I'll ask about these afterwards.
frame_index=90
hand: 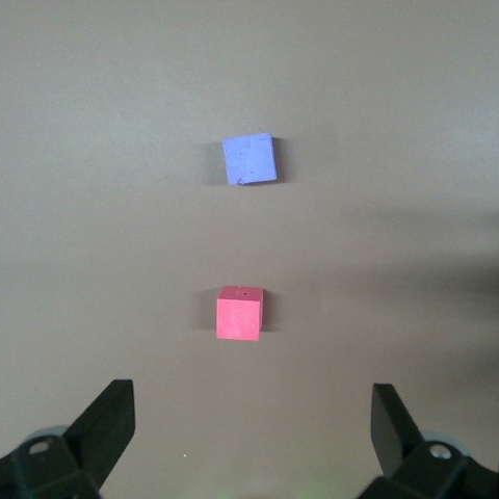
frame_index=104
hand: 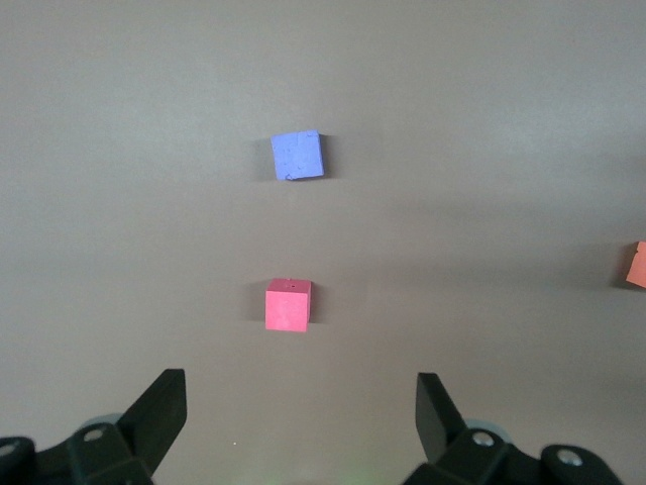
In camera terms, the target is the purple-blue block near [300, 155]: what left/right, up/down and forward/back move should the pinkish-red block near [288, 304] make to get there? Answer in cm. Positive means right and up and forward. [2.0, 20.2, -4.4]
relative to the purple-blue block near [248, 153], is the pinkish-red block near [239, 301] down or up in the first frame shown down
